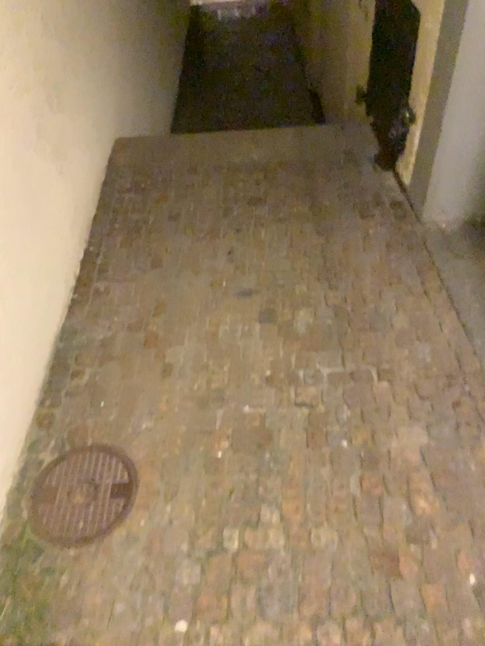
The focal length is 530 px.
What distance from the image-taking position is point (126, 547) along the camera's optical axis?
4.34 feet

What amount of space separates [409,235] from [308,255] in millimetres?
404

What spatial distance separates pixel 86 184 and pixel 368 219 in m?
1.18

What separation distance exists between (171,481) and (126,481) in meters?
0.13

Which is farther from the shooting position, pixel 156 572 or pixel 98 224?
pixel 98 224

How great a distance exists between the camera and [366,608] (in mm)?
1185

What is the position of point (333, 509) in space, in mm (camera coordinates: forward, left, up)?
(1342, -232, -489)

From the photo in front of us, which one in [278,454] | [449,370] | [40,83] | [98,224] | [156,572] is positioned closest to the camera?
[156,572]

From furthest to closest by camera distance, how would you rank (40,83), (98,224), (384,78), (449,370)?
1. (384,78)
2. (98,224)
3. (40,83)
4. (449,370)

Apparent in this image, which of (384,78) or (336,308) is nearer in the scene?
(336,308)

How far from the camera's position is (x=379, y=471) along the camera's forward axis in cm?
140

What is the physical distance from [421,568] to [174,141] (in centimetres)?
223

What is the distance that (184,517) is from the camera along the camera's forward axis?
1364 mm

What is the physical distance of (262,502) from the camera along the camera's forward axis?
1372 mm

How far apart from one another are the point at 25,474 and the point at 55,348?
1.46ft

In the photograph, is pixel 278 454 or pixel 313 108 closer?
pixel 278 454

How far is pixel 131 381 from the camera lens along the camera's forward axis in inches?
66.3

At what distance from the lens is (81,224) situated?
6.99 feet

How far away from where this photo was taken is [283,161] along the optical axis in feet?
8.27

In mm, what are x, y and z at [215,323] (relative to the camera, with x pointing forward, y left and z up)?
(1820, 91, -23)

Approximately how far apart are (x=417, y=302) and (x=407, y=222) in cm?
46

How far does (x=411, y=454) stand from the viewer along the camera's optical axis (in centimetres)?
143

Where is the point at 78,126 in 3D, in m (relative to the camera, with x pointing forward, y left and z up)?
(2.19, 0.67, 0.78)
